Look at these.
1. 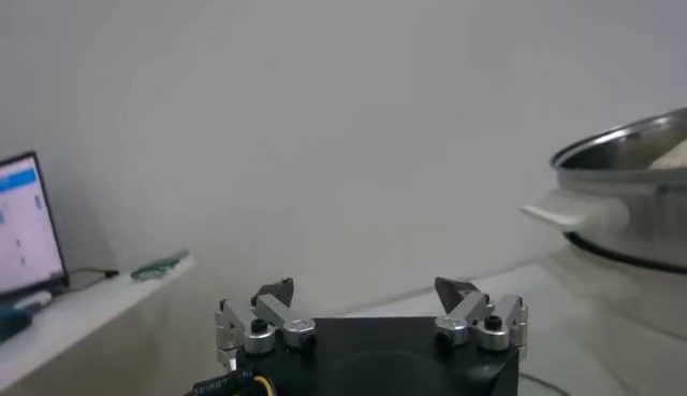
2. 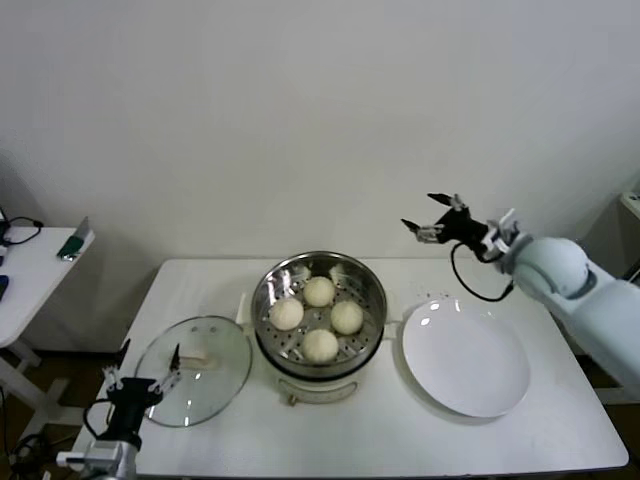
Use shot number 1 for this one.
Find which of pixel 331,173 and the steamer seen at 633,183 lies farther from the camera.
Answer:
pixel 331,173
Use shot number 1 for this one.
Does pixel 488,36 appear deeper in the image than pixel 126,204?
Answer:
no
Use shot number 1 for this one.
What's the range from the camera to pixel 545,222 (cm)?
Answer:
~28.9 cm
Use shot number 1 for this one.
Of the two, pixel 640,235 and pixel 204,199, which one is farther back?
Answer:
pixel 204,199
